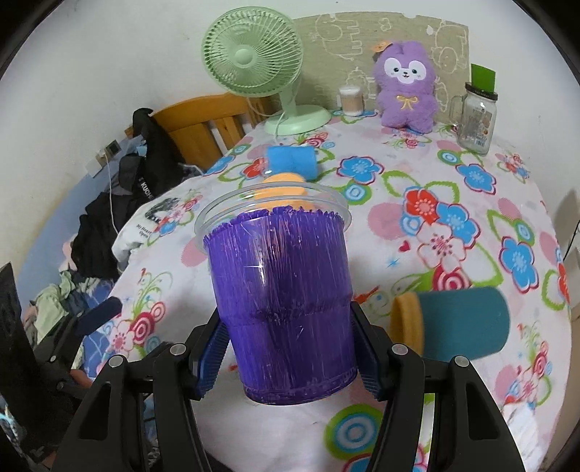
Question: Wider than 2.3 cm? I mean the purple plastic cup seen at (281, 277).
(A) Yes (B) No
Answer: A

